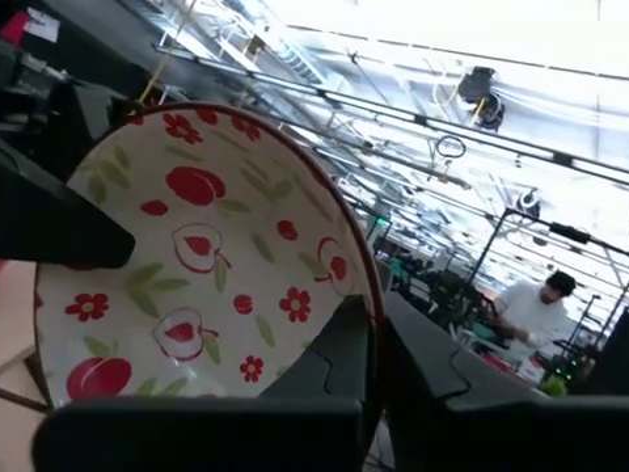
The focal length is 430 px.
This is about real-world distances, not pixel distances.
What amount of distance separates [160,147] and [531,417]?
128 mm

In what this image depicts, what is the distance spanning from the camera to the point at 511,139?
11.168 feet

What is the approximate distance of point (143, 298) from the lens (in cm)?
15.2

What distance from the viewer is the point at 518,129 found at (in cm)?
438.3

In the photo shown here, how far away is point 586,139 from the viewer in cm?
397.4

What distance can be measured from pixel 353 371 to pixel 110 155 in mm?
113

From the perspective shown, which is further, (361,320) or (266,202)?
(266,202)

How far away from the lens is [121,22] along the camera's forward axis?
4.39 metres

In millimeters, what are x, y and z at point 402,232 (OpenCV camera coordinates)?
(1071, -38, 5098)

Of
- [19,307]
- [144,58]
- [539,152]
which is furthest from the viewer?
[144,58]

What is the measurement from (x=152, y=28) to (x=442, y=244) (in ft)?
13.14

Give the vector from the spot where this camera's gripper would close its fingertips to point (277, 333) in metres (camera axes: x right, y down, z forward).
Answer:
(-0.026, 0.014, 0.033)

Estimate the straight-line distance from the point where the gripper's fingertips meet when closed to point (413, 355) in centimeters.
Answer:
3.8

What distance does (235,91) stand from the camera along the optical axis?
5159 millimetres

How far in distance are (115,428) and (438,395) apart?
0.138 feet

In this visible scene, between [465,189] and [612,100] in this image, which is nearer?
[612,100]

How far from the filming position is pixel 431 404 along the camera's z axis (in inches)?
2.40

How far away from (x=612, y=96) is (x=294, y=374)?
4.19 meters

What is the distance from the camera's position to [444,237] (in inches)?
195.82

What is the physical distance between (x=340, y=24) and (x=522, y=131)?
7.220 ft

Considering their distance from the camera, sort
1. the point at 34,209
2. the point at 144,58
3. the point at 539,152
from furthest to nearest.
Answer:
1. the point at 144,58
2. the point at 539,152
3. the point at 34,209

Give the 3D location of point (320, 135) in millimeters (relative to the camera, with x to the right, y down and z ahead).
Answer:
(78, -1250, 5301)

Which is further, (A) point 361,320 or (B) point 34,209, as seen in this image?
(B) point 34,209

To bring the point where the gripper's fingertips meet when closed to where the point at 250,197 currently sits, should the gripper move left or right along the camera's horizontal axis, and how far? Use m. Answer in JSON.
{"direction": "left", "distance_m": 0.033}

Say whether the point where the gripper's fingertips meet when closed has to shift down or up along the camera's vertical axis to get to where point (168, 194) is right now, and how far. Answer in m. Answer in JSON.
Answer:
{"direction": "up", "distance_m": 0.033}

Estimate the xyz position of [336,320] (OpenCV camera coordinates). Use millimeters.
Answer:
(5, 18, 88)

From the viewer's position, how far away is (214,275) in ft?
0.49
